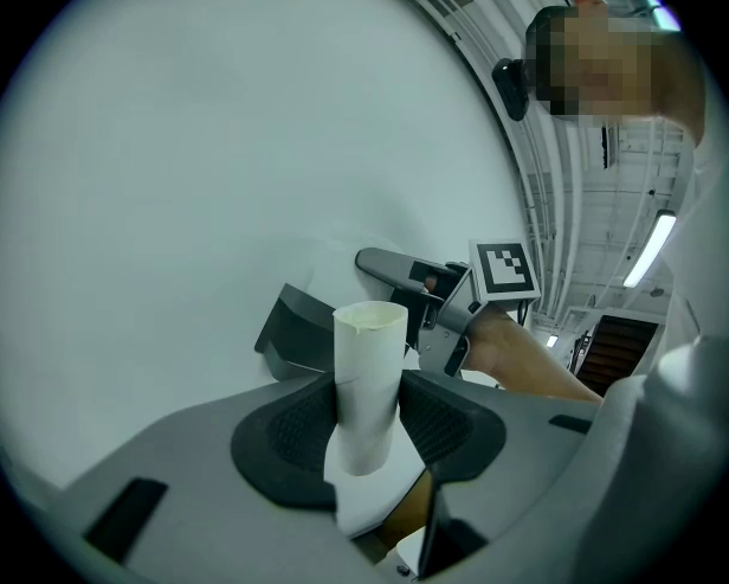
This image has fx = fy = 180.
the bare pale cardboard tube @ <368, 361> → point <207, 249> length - 21 centimetres
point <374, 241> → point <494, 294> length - 20 centimetres
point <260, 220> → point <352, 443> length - 23 centimetres
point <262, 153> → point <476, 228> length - 63 centimetres
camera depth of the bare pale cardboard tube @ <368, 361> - 8 centimetres
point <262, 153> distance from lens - 17 centimetres
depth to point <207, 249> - 16 centimetres
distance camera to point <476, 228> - 53 centimetres
